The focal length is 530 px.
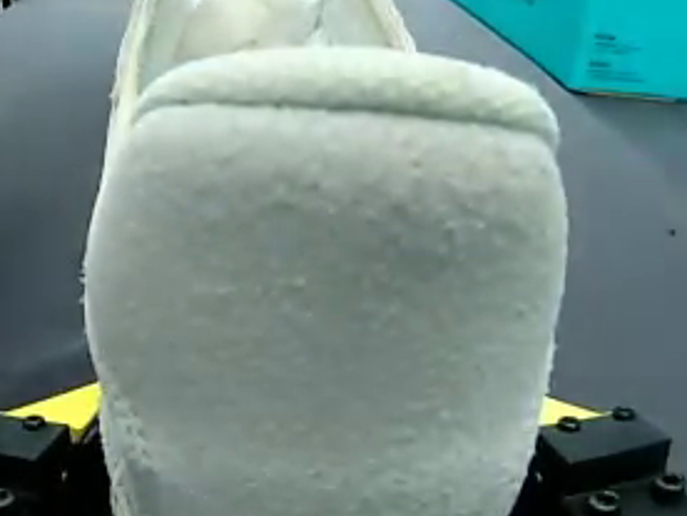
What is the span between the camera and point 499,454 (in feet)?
0.215

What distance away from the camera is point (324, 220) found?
54 millimetres

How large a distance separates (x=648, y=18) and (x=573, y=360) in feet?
1.042

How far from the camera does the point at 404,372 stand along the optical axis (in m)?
0.060

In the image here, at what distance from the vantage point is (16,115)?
0.302 meters

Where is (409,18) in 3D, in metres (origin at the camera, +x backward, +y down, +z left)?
(-0.520, -0.255, -0.075)

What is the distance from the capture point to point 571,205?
244 mm

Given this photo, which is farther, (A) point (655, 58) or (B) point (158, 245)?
(A) point (655, 58)

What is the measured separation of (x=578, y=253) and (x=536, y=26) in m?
0.286

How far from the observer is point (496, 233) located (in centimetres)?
5.7

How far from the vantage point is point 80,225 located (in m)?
0.212

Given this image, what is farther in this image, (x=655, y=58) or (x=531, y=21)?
(x=531, y=21)

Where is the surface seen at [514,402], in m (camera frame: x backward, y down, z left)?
(-0.065, 0.019, -0.022)

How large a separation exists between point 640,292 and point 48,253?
24.9 centimetres

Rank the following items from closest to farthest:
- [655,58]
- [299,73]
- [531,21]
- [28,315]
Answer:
[299,73], [28,315], [655,58], [531,21]

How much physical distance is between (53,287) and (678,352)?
241 mm

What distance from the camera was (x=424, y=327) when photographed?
0.059 meters

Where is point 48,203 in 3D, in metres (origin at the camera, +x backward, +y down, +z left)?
(-0.223, -0.023, 0.142)

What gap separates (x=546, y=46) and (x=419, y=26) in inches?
5.82

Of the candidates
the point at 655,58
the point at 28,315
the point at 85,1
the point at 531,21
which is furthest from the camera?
the point at 85,1

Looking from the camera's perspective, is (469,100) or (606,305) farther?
(606,305)

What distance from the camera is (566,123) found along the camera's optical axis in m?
0.323
